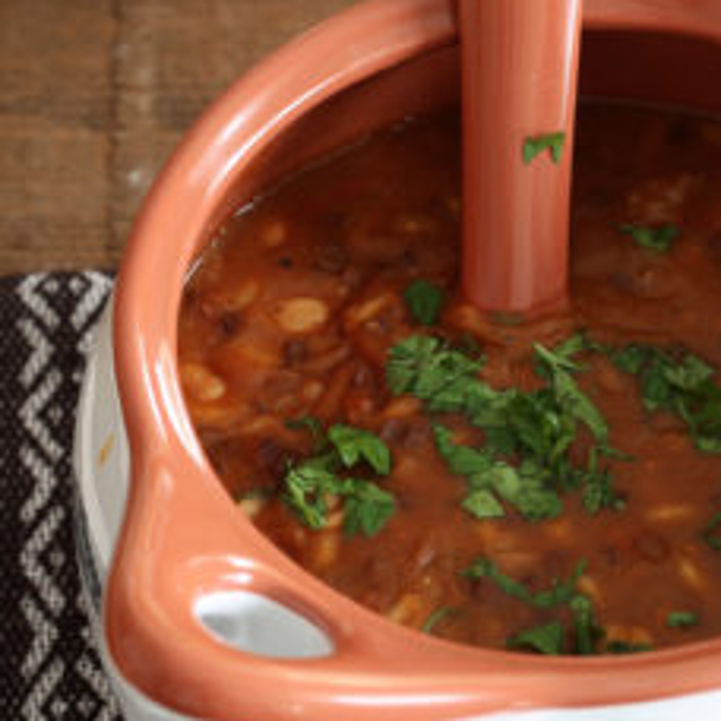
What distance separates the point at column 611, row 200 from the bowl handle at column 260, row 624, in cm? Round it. 18 cm.
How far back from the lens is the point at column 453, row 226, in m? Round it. 0.84 m.
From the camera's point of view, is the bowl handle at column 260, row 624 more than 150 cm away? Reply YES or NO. NO.
